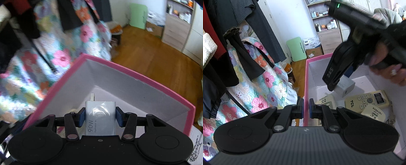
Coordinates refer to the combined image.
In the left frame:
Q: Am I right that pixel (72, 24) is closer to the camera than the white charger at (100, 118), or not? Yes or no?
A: no
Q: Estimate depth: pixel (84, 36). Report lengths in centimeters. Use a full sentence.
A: The estimated depth of pixel (84, 36) from the camera is 76.7 cm.
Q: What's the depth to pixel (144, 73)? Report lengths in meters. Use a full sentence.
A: From the viewpoint of this photo, pixel (144, 73) is 1.084 m away.
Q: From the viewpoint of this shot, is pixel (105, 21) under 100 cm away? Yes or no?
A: yes
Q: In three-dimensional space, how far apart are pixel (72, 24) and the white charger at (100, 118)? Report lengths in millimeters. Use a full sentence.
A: The estimated distance from the white charger at (100, 118) to pixel (72, 24) is 700 mm.
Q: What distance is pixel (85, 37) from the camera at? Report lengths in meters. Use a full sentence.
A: Pixel (85, 37) has a depth from the camera of 0.777 m.
